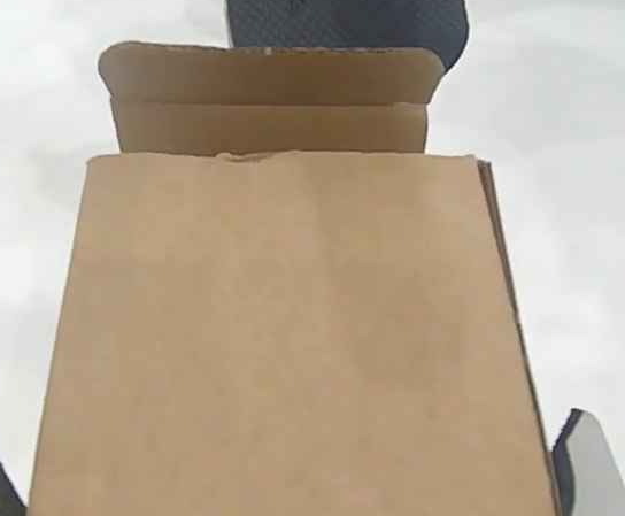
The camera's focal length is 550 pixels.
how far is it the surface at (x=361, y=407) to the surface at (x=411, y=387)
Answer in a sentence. Between the surface at (x=361, y=407) and the surface at (x=411, y=387), the distance is 1.0 centimetres.
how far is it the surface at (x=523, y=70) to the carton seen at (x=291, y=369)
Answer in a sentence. Between the surface at (x=523, y=70) and the carton seen at (x=291, y=369), the distance is 30.9 centimetres.
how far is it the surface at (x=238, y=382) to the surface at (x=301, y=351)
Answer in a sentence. Between the surface at (x=238, y=382) and the surface at (x=301, y=351), the distance is 1.2 centimetres.
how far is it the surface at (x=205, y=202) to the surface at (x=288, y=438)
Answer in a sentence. Between the surface at (x=205, y=202) and the surface at (x=288, y=438), the distance is 5.5 centimetres.
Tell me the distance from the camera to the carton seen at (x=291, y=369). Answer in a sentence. The camera's distance to the carton seen at (x=291, y=369) comes out to 9.2 centimetres.
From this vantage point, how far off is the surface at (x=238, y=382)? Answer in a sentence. The camera is separated from the surface at (x=238, y=382) by 9.0 centimetres.
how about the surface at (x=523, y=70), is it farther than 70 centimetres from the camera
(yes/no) No.
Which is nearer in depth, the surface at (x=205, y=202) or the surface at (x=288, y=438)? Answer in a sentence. Between the surface at (x=288, y=438) and the surface at (x=205, y=202), the nearer to the camera turns out to be the surface at (x=288, y=438).
